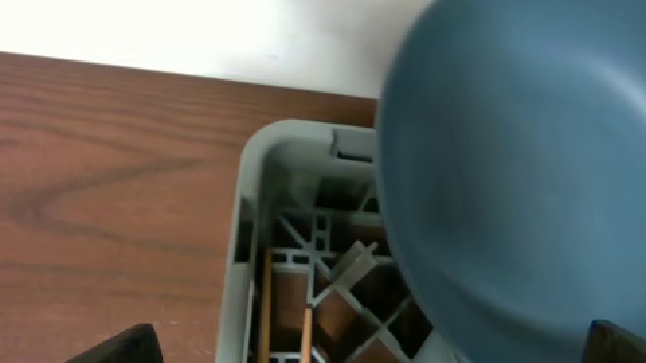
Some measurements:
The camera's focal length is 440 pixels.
Hey, which is nearer the camera, the point at (430, 241) or the point at (294, 148)? Return JSON.
Answer:
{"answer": "point at (430, 241)"}
If you measured from the camera, would the point at (312, 336) or the point at (482, 82) be closer? Return JSON.
Answer:
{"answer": "point at (482, 82)"}
What is the depth value of the point at (78, 113)? Use meters. A rough figure will do. Return JSON.
Answer:
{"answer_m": 0.30}
I want the one farther from the camera, the point at (355, 332) or the point at (634, 321). Return JSON.
Answer:
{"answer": "point at (355, 332)"}
how far away is the point at (355, 332) from the point at (634, 321)
Use meters. A rough figure will do. Return JSON.
Answer:
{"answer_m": 0.15}
